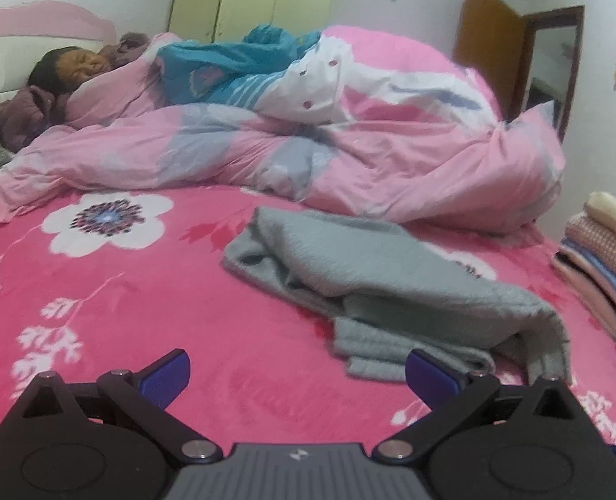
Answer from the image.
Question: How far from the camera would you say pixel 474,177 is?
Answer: 573 mm

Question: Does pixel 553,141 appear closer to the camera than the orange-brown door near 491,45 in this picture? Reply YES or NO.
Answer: YES

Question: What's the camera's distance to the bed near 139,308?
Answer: 310 mm

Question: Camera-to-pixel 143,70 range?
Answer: 729 mm

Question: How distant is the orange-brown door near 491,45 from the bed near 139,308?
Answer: 2864 mm

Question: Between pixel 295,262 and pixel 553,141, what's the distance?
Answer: 919 mm

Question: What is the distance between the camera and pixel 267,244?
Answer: 426 mm

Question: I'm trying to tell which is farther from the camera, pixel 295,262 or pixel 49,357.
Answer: pixel 295,262

